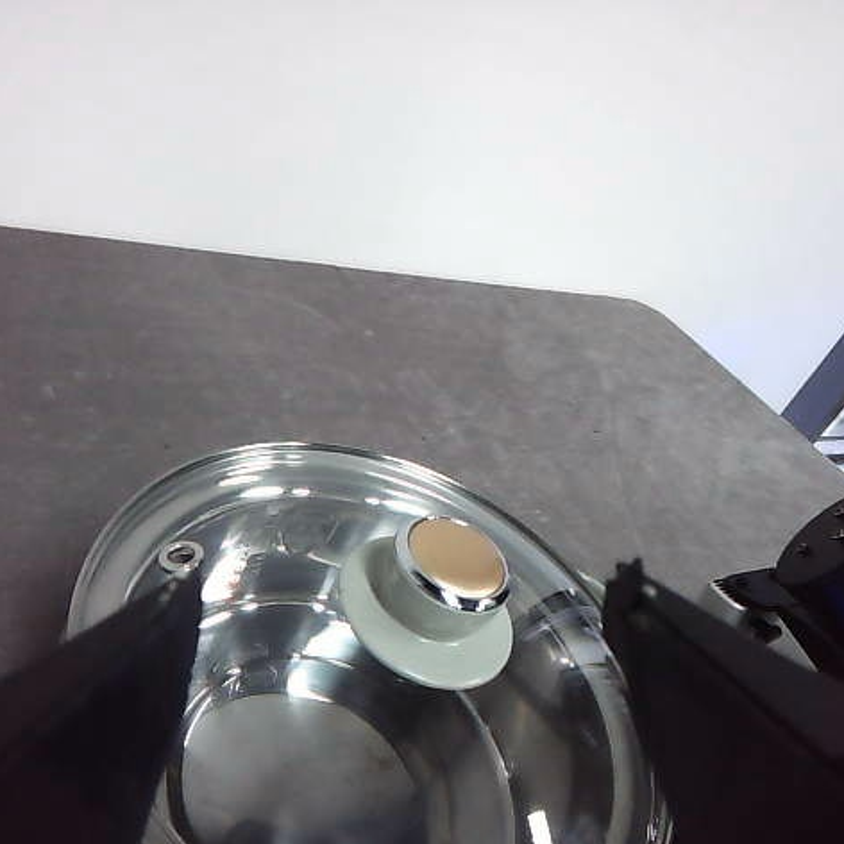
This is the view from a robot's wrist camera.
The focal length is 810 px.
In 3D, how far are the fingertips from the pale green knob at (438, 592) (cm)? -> 15.5 centimetres
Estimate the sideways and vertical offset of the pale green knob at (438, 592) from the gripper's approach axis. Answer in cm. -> right 1.1 centimetres, down 8.1 centimetres
